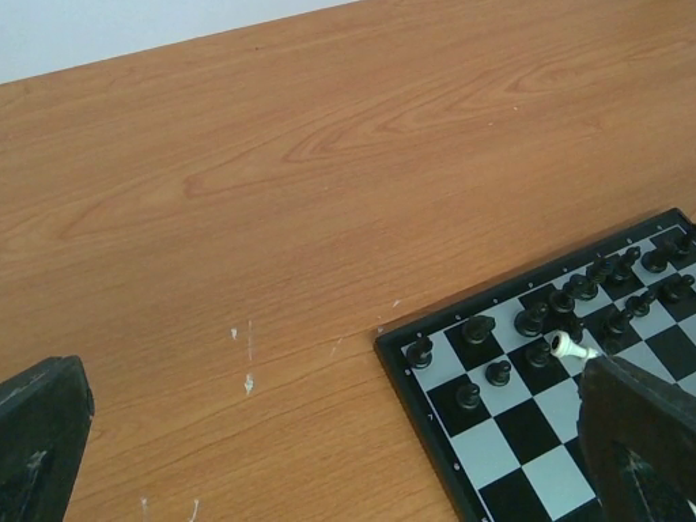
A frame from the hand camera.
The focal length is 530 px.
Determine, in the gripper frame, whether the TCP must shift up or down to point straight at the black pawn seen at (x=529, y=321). down
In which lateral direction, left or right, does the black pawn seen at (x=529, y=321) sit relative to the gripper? right
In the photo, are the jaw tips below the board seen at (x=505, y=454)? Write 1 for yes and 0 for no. 0
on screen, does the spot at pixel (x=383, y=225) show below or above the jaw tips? above
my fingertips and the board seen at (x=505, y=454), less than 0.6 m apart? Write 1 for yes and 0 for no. 1
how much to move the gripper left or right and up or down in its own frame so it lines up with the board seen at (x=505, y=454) 10.7 cm to the right and 21.0 cm down
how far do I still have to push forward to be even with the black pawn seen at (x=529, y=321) ~22.3 cm
